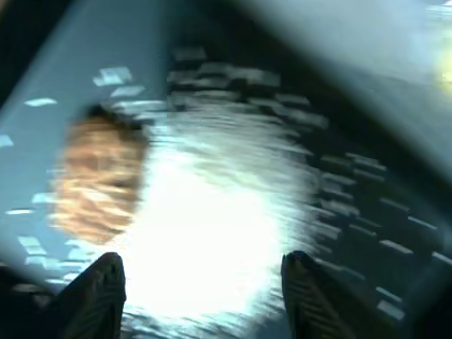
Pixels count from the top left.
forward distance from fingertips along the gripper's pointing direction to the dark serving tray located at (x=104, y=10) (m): 0.099
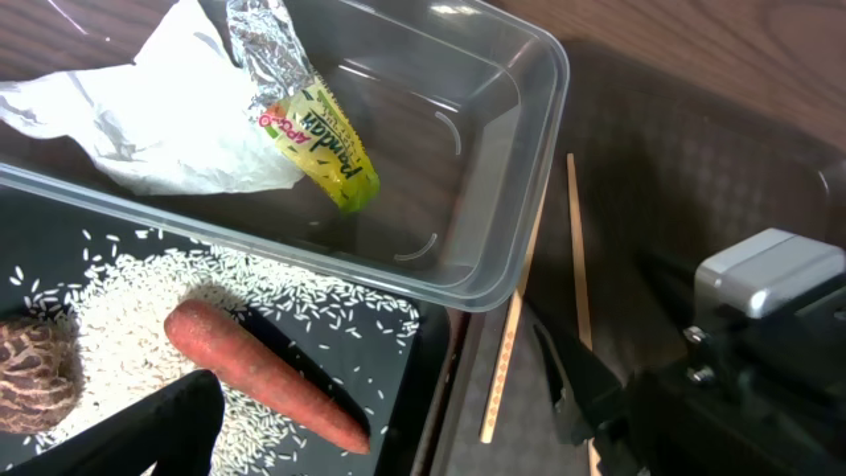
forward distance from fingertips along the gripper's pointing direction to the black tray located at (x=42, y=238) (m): 0.134
